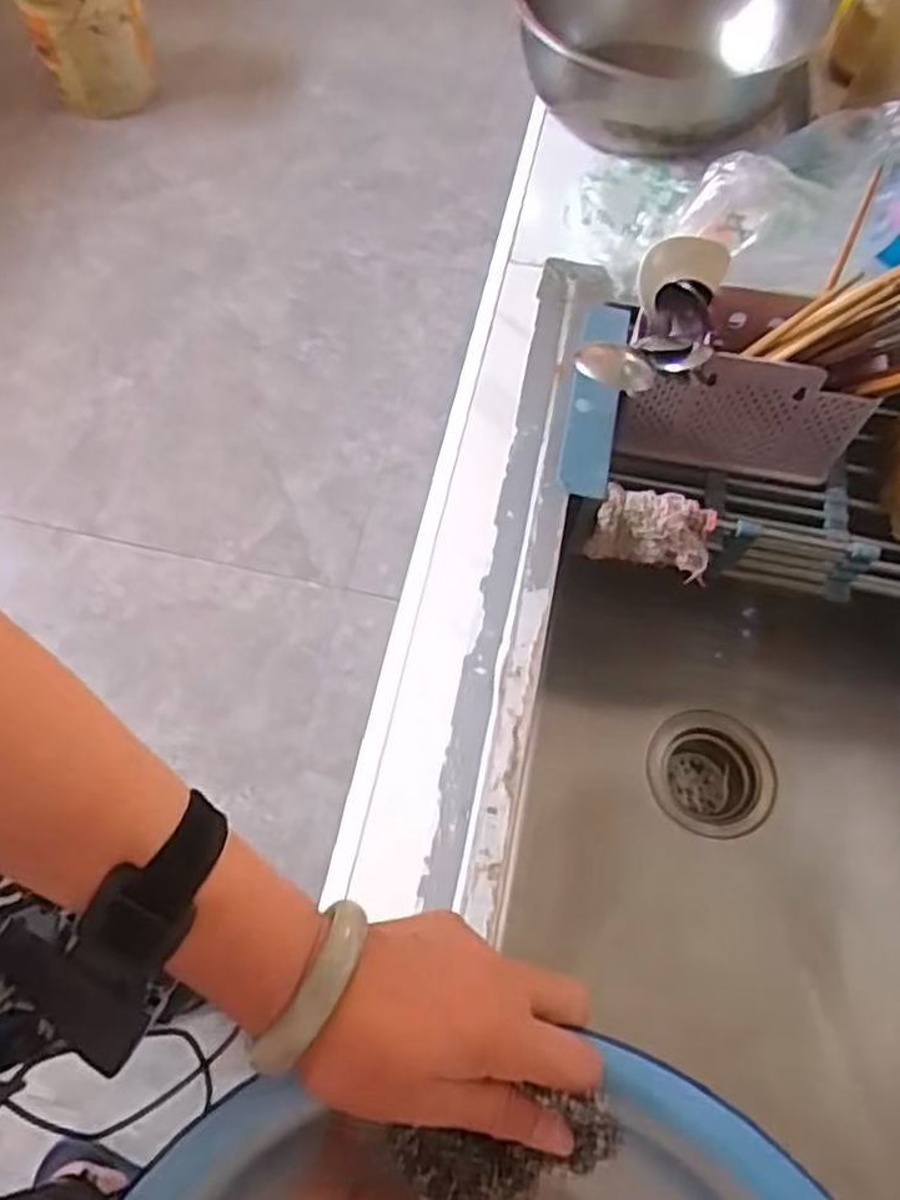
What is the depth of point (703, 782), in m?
0.709
